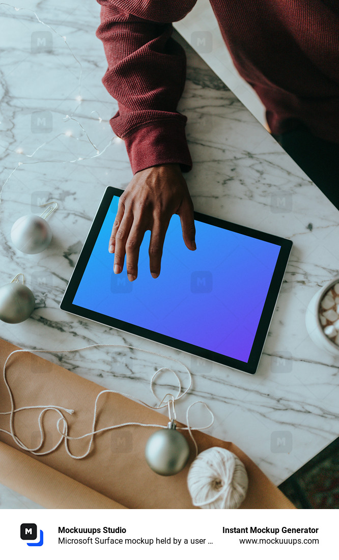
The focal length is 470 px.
If you measured straight from the ribbed cuff at (159, 146) to the black tablet bezel at (164, 337) with a ruler, what would you get? Measure in m. Just the number.
Answer: 0.280
What's the distance to the christmas bauble at (167, 451) from the camera position? Measure in m. Just the number.
Answer: 0.609
How far does the black tablet bezel at (164, 337) lie from the point of view of this shot? Measure in m. Just the number.
Answer: 0.687
I'm trying to figure out if the surface at (136, 349) or the ball of white twine at (217, 480) is closer to the camera. Which?
Answer: ball of white twine at (217, 480)
Give me the direct distance from the christmas bauble at (167, 451) to the tablet at (186, 287). Measure in m. Just the number.
Answer: 0.228
Give me the range from the camera to the surface at (92, 376). Measure in m. Just the number.
Answer: 0.692
Please estimate how far the ball of white twine at (217, 480) lies from the surface at (92, 376). Measure in m. Just the number.
Answer: 0.226
Depth estimate for the ribbed cuff at (159, 146), please. Measure in m. Just the number.
Answer: 0.694
